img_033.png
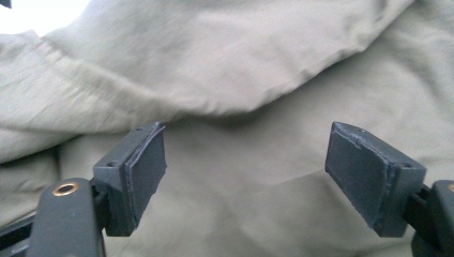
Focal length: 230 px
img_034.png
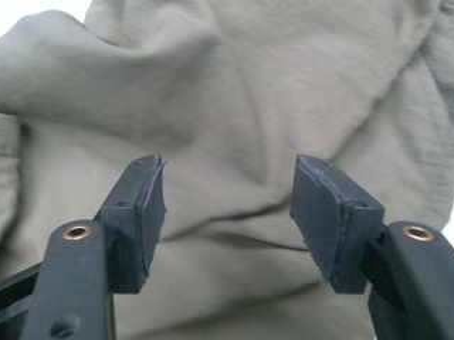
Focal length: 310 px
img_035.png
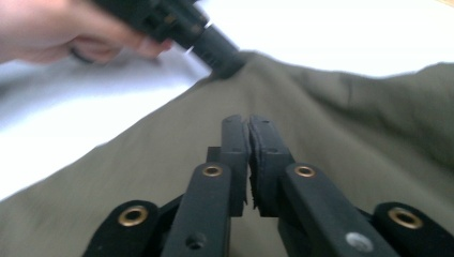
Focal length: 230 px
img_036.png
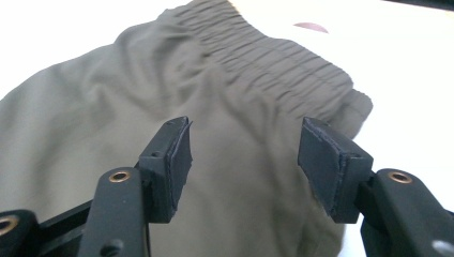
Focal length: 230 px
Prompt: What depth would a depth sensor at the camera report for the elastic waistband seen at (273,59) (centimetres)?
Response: 21.2 cm.

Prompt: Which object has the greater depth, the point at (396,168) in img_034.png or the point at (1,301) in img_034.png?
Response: The point at (396,168) in img_034.png.

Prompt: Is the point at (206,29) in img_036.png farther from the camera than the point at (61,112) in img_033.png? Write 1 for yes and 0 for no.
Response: 1

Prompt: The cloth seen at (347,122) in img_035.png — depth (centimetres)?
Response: 17.6 cm.

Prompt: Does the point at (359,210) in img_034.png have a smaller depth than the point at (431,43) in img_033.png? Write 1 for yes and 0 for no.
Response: 1

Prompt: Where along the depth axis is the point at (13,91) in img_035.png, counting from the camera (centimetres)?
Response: 23.1 cm.

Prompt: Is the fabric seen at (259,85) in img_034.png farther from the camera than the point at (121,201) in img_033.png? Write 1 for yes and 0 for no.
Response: 1

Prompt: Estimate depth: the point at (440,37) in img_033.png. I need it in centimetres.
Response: 19.1 cm.

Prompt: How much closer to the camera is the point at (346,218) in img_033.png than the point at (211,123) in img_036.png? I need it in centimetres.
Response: 5.9 cm.

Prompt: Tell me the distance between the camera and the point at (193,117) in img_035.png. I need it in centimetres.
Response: 19.1 cm.

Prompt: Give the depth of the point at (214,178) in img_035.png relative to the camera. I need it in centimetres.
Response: 6.9 cm.

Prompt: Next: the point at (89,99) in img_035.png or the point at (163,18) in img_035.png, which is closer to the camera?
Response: The point at (163,18) in img_035.png.

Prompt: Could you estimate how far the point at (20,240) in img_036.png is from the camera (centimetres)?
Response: 5.2 cm.

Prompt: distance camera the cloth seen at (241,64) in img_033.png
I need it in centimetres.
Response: 15.0 cm.

